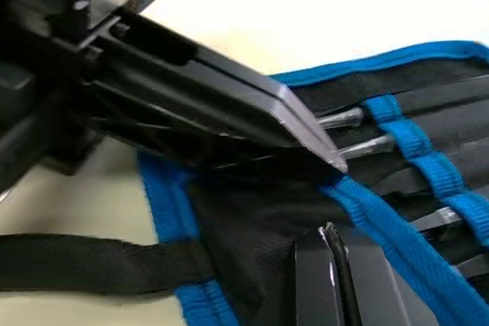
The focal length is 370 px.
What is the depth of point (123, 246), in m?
0.099
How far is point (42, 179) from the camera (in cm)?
11.2
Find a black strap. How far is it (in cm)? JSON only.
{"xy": [20, 262], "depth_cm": 9.4}
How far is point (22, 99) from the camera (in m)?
0.083
